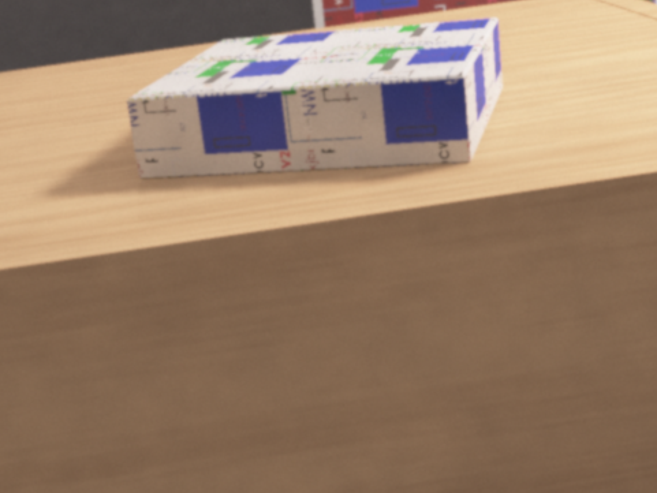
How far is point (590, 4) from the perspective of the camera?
592 mm

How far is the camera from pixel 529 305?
32.8 centimetres

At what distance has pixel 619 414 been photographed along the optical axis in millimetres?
342

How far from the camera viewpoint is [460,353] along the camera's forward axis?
33.0 centimetres

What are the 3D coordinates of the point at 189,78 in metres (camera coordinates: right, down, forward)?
(-0.043, -0.052, 0.385)

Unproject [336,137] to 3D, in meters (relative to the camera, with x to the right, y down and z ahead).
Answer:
(0.002, -0.031, 0.355)

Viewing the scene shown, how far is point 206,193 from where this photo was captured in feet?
1.152

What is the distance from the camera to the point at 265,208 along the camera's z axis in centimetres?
33.0

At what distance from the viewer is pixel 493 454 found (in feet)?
1.117

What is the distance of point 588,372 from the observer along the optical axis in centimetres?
33.7

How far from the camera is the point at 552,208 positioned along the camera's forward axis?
1.053ft
